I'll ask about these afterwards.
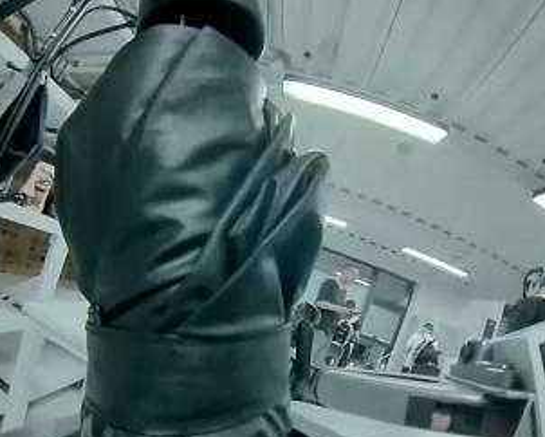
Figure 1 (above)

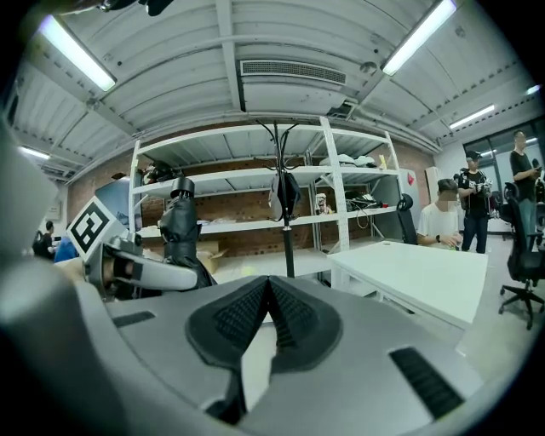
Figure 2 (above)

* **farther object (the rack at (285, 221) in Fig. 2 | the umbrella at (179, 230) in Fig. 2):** The rack.
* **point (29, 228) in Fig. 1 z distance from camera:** 1.28 m.
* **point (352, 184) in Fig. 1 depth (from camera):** 4.04 m.
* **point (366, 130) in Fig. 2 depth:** 1.77 m.
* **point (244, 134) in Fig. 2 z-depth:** 1.09 m.
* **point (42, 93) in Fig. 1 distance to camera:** 0.48 m.
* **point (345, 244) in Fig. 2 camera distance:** 1.04 m.
